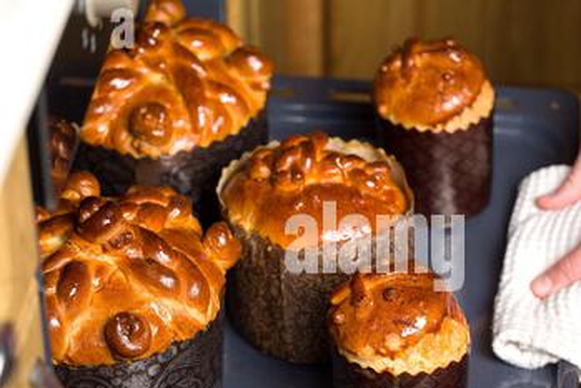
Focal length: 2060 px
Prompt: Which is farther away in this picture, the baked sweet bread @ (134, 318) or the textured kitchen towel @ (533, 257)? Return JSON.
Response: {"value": "textured kitchen towel"}

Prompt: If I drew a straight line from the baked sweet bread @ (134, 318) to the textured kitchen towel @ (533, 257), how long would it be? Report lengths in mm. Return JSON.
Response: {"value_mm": 332}

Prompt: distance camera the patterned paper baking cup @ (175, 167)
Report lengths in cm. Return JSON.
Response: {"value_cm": 143}

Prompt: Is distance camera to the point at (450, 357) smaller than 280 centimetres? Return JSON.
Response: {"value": true}

